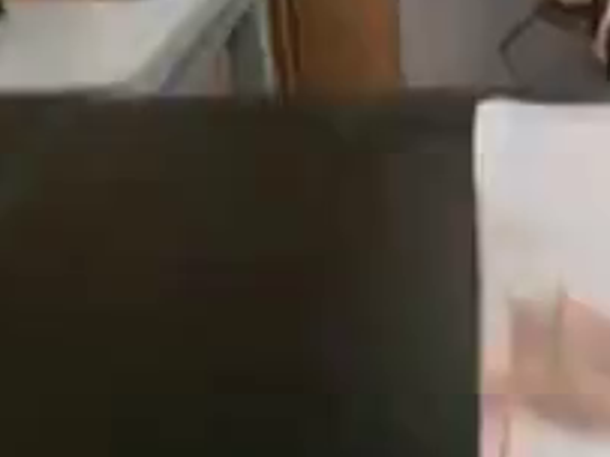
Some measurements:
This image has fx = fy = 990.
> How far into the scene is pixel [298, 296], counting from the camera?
37.7 centimetres.
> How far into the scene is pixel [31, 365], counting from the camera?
35.9 centimetres.
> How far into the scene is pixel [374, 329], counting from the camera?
35.0 centimetres.
